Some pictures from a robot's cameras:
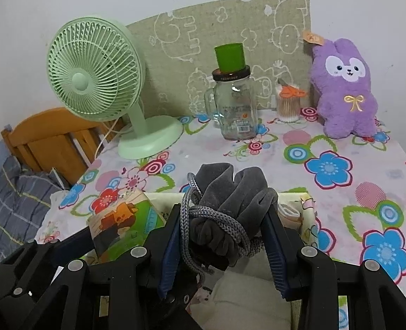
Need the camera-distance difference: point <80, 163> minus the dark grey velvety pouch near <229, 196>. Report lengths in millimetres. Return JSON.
{"estimate_mm": 703}
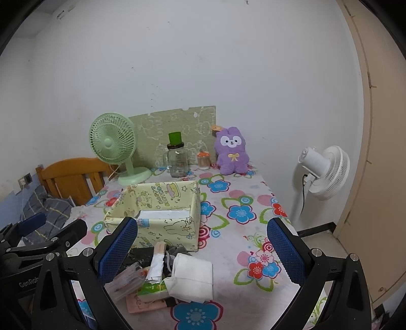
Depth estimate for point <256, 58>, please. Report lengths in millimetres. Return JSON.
{"estimate_mm": 563}
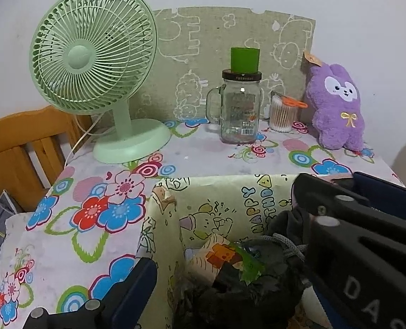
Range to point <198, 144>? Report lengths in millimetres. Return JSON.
{"estimate_mm": 433}
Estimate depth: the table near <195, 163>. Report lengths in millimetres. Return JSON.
{"estimate_mm": 375}
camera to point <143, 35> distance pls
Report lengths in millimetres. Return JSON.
{"estimate_mm": 262}
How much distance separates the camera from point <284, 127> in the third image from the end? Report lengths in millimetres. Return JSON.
{"estimate_mm": 430}
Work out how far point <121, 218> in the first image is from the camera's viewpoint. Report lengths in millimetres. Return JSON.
{"estimate_mm": 143}
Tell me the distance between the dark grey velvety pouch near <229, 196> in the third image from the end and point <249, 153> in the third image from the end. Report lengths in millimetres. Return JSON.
{"estimate_mm": 289}
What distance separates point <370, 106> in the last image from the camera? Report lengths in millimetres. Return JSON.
{"estimate_mm": 489}
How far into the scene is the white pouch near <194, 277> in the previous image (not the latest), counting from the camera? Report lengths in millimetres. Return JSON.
{"estimate_mm": 216}
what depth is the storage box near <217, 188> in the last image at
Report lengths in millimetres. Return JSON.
{"estimate_mm": 173}
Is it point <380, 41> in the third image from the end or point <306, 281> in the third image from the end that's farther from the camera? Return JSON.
{"estimate": "point <380, 41> in the third image from the end"}
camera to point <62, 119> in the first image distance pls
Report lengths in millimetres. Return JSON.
{"estimate_mm": 665}
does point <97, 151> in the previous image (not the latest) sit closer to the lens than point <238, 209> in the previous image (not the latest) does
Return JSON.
{"estimate": false}
